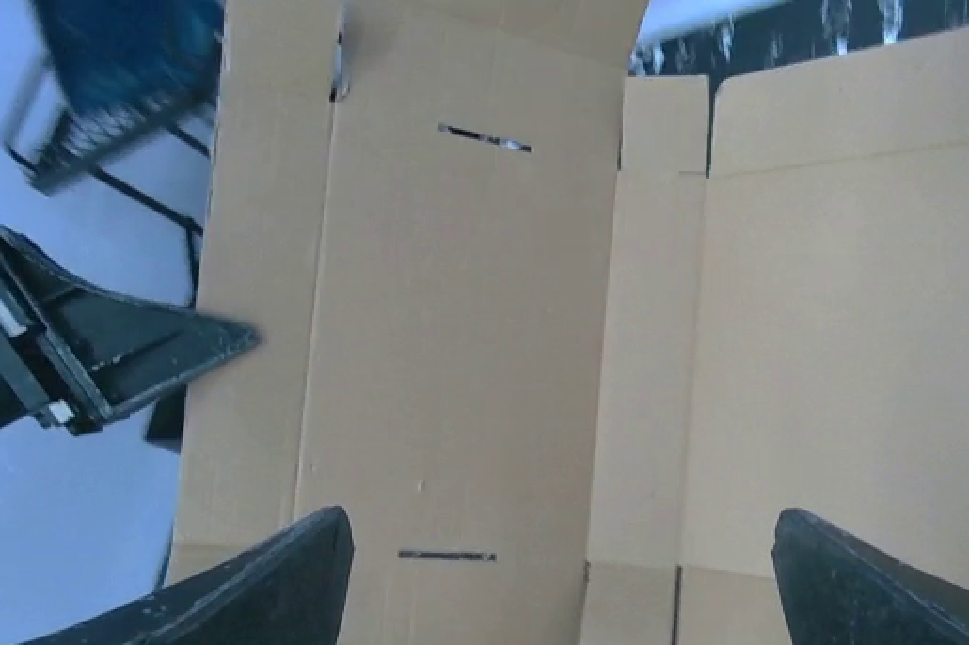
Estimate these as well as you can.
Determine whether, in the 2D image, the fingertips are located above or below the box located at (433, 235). below
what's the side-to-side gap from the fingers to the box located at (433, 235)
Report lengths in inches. 2.9 left
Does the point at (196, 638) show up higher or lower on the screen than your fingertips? lower
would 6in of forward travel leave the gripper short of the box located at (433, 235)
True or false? true
